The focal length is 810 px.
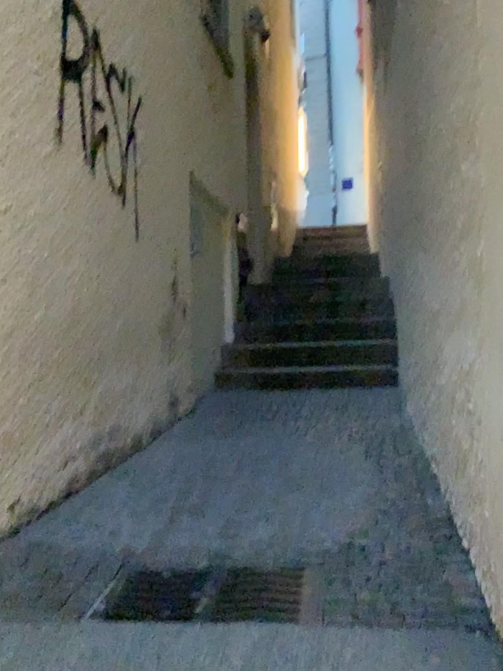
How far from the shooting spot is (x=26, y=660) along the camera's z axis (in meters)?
1.60

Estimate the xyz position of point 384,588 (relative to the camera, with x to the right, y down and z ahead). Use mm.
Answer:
(320, 611, 1980)

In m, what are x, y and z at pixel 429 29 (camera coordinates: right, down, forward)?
(0.58, -1.00, 2.64)

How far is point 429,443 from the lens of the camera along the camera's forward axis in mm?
3278

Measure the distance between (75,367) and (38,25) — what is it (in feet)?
4.01

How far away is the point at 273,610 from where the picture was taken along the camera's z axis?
191cm

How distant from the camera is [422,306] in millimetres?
3506

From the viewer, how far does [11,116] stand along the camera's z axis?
2459mm

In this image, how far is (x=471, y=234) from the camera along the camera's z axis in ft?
5.97

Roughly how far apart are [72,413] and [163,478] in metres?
0.49

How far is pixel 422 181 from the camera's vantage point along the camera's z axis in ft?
11.0

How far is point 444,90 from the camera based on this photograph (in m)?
2.26

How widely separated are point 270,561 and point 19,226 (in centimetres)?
127

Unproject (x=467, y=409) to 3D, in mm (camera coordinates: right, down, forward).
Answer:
(509, 174, 1923)

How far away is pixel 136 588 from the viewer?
2053 millimetres

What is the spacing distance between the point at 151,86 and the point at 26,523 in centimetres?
261

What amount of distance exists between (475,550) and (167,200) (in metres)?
3.10

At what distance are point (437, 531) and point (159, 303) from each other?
2.38 meters
